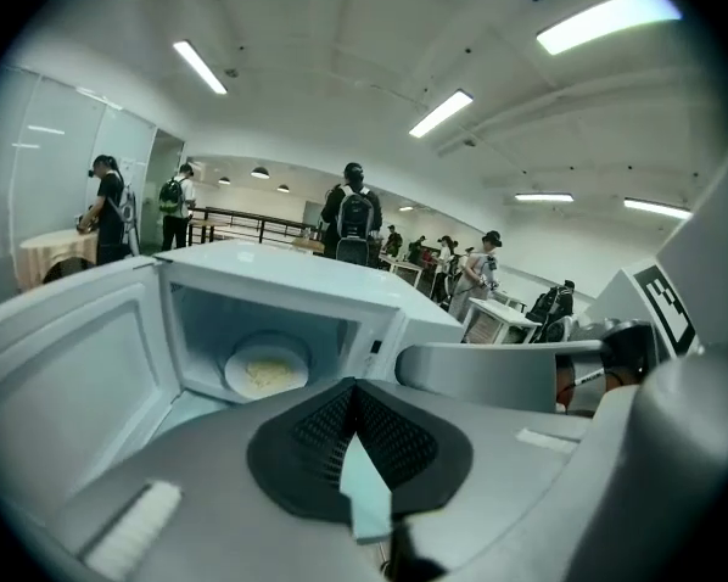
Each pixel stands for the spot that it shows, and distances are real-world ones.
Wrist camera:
range the point at (238, 295) to the point at (520, 261) ... 599 centimeters.
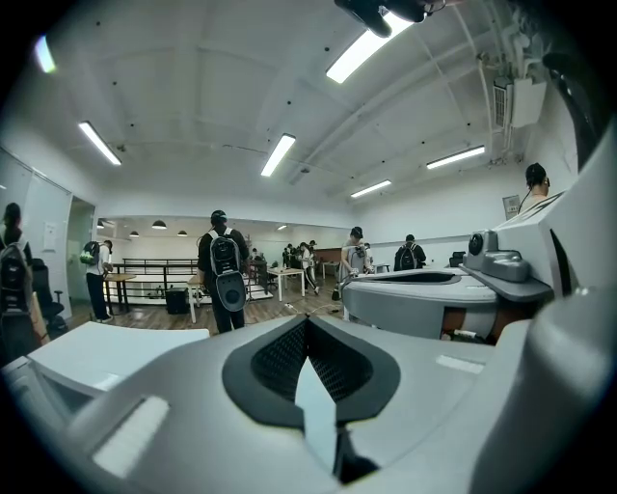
range the point at (241, 191) to the point at (328, 114) ... 277 centimeters.
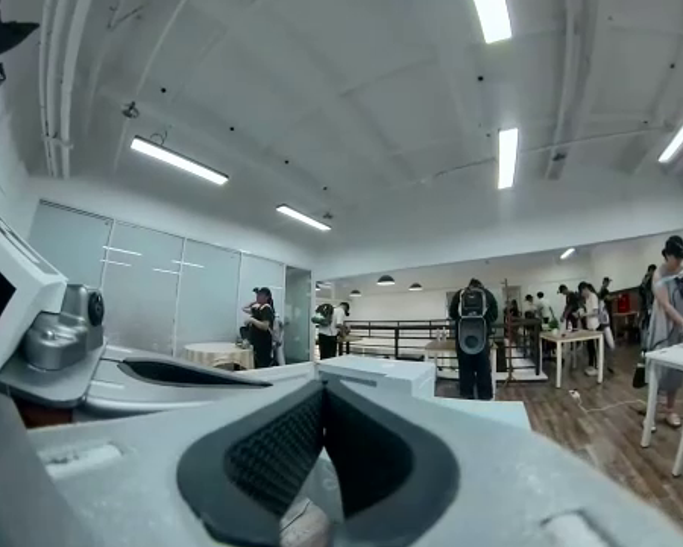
range the point at (521, 376) to the point at (380, 202) ... 437 centimeters.
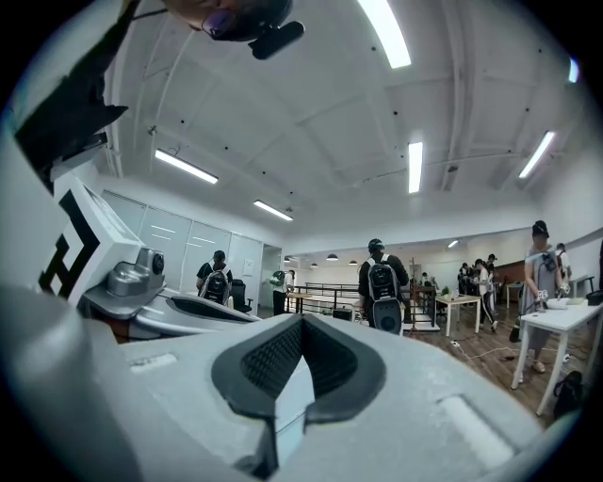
range the point at (205, 213) to the point at (409, 222) ... 521 centimeters.
